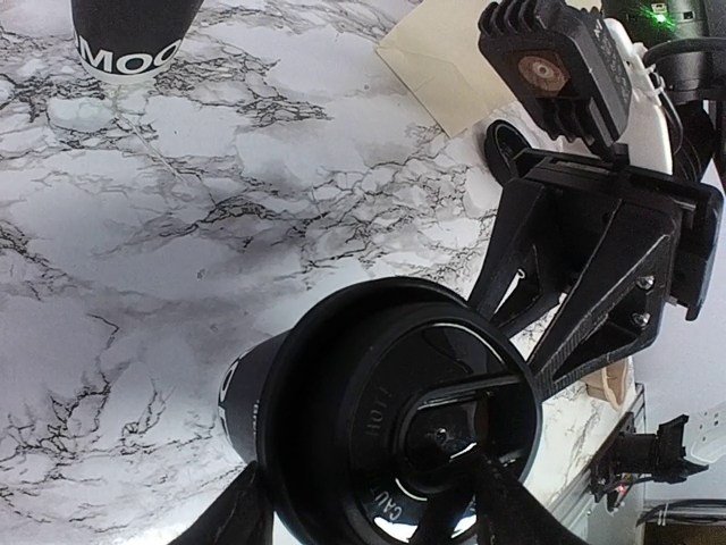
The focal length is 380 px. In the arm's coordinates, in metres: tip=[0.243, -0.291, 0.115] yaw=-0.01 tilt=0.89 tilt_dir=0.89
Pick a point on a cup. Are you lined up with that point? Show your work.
Cup: at (127, 39)
Going straight down, the gripper lands at: (374, 479)
Error right in the image: about -0.091 m
Error up in the image: about 0.174 m
Image right, in the arm's axes = (cos(yaw), sin(yaw)) = (cos(-0.01), sin(-0.01)) = (1.000, -0.010)
Image up, in the arm's axes = (-sin(yaw), cos(yaw)) = (0.010, 1.000)
Move = error right * image right + error up * image up = -0.091 * (1.000, -0.010) + 0.174 * (0.010, 1.000) = (-0.089, 0.175) m
Target = tip + move = (0.243, -0.291) + (-0.089, 0.175) = (0.154, -0.116) m
Length of the move = sqrt((-0.089)^2 + 0.175^2) = 0.196 m
Lined up (within 0.02 m)? 0.196 >= 0.02, so no
